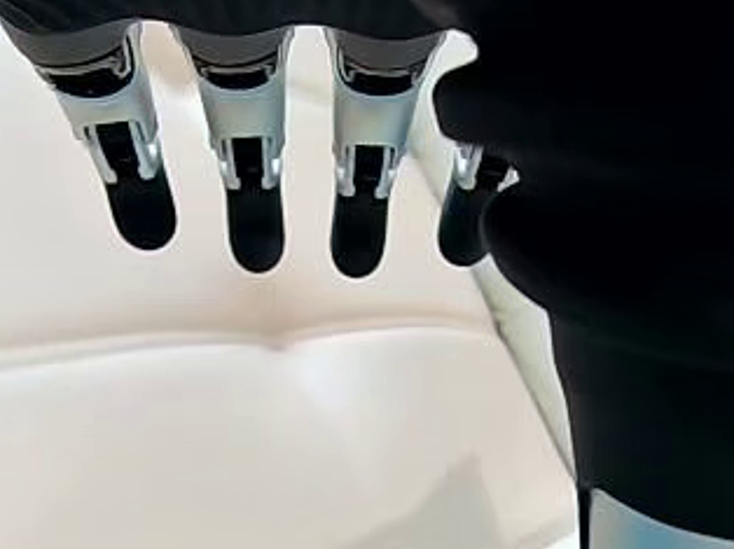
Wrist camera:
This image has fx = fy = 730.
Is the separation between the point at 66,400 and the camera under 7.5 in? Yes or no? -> No
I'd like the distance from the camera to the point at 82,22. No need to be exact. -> ~4 in
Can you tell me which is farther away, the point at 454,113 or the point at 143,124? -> The point at 143,124
